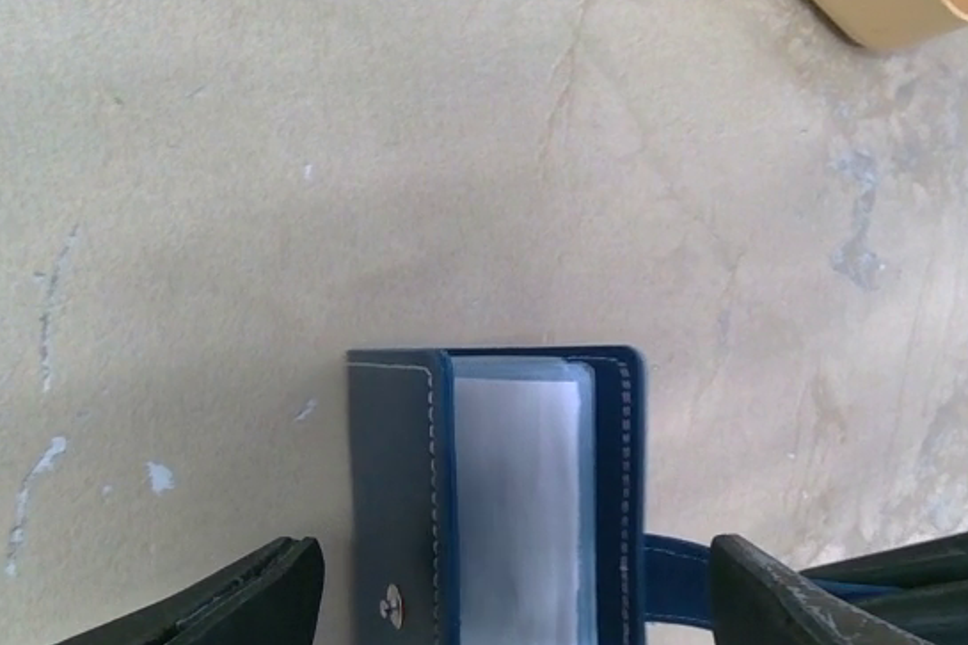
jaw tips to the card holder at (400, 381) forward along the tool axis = 32 millimeters.
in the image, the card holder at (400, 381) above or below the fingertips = Above.
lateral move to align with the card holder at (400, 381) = Left by 23 millimeters.
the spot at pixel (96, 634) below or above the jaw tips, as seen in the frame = Below.
